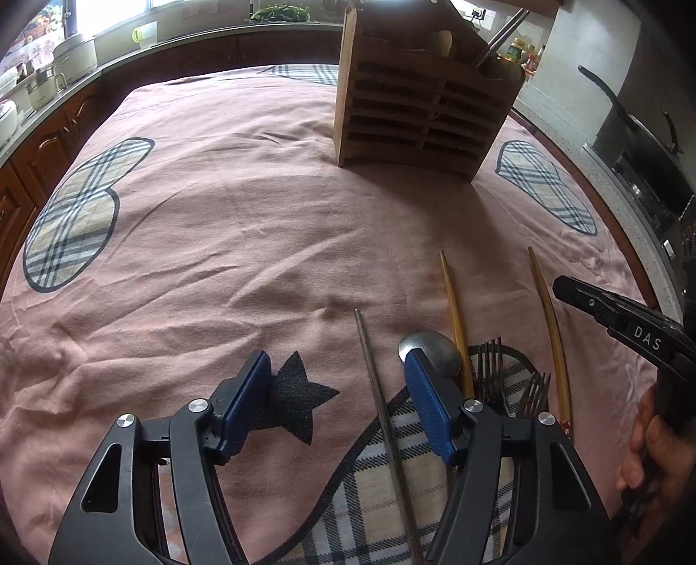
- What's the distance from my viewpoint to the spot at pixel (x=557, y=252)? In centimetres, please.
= 19.8
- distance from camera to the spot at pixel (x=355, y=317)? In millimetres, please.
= 141
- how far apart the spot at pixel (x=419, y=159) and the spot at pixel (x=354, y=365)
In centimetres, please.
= 18.7
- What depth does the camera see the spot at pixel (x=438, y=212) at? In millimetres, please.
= 196
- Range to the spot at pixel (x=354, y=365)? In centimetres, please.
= 12.8
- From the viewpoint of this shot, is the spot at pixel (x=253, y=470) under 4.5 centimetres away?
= Nope.
